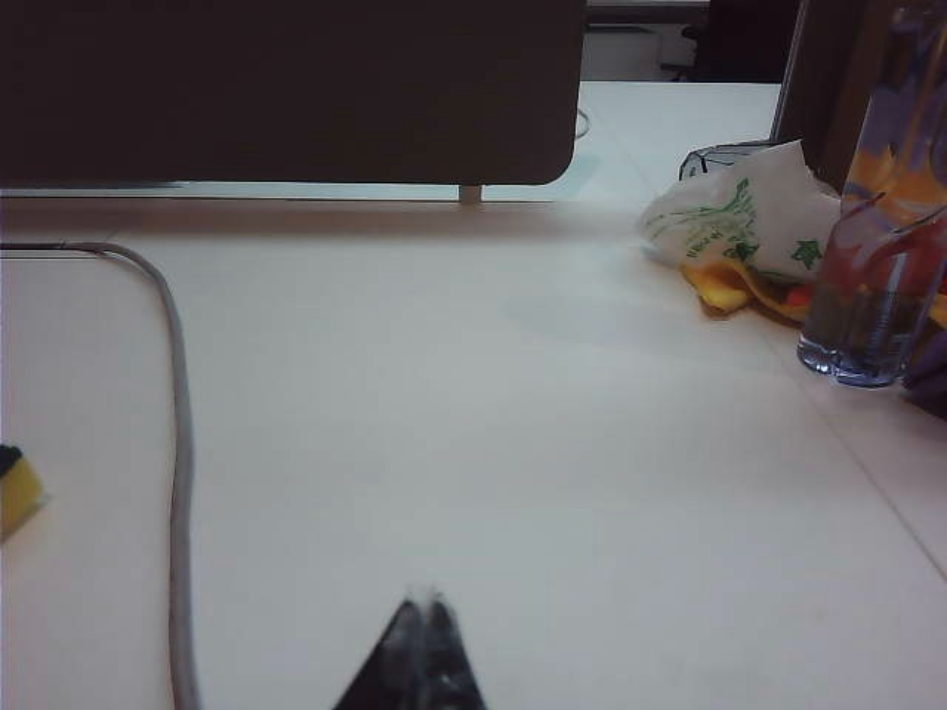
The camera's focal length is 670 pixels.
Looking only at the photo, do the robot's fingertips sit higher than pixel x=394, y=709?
Yes.

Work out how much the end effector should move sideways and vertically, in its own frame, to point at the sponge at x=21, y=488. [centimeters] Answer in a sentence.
Aligning the claw with the sponge at x=21, y=488 in the end effector's frame takes 19.7 centimeters to the left and 12.5 centimeters down.

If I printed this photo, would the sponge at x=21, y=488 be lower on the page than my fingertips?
No.

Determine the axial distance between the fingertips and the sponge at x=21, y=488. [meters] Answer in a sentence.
The approach depth from the fingertips to the sponge at x=21, y=488 is about 0.156 meters.

